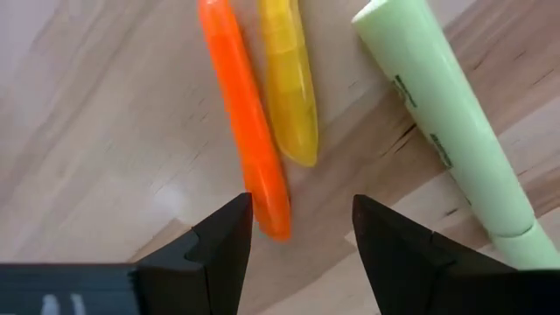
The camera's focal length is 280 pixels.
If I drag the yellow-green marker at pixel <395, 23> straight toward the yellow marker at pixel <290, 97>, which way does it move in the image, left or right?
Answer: left
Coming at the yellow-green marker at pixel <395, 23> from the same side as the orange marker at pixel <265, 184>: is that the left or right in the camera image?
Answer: left
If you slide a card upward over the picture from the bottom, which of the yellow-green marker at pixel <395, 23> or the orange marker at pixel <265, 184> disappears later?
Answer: the yellow-green marker
